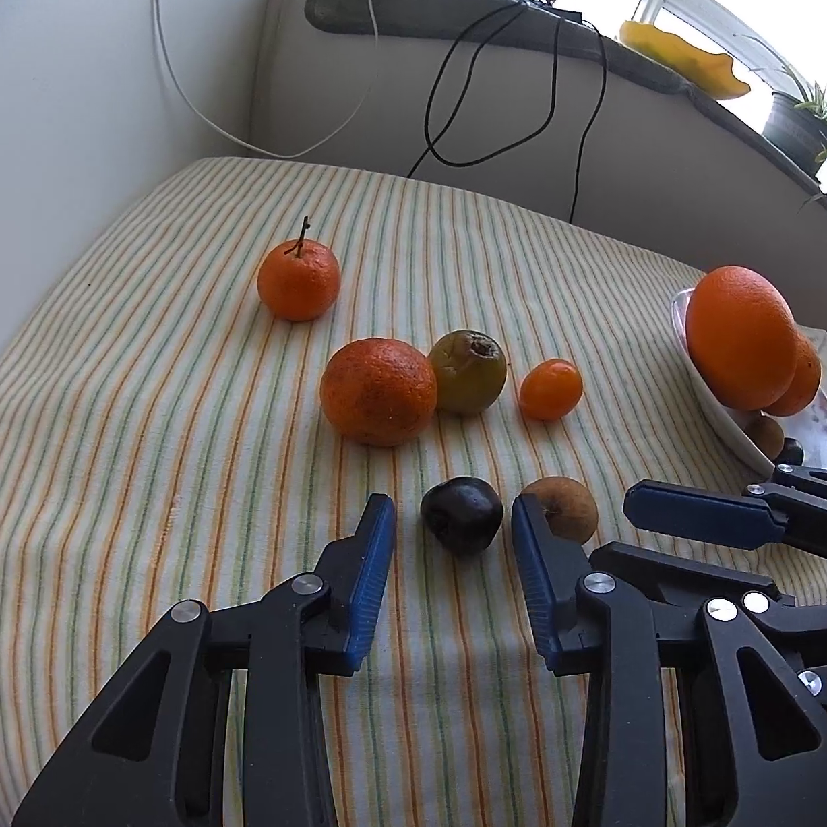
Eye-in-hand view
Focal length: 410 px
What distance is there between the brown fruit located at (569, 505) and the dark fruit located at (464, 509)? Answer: About 35 mm
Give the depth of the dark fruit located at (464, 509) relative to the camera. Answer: About 117 mm
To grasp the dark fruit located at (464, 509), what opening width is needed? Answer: About 23 mm
